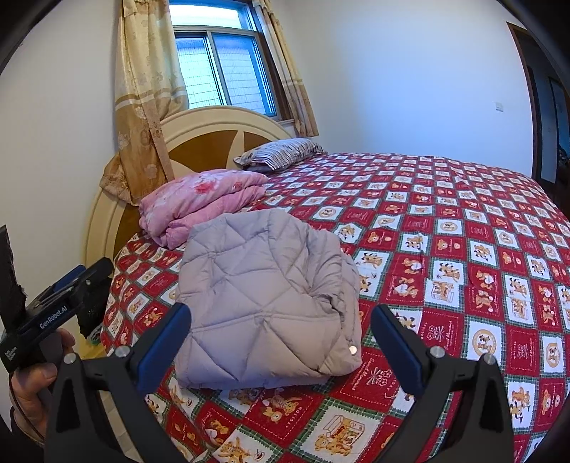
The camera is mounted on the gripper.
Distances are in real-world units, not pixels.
Let me check the distance from the spot at 290,193 to the spot at 208,345. Roughly is fine.
744 mm
What's the straight distance from the spot at 343,95 over to the spot at 108,318? Roughly is fine.
2476 mm
Depth reading at the spot at 290,193? Roughly is fine.
888 mm
Estimate depth: the spot at 208,345. Roughly is fine.
232 mm
Say the depth of the spot at 135,82. Roughly is fine.
713 mm
As seen in the photo, which lies farther from the camera: the spot at 381,284 or the spot at 108,318?
the spot at 108,318
The spot at 343,95 or the spot at 338,271: which one is farther away from the camera?
the spot at 343,95
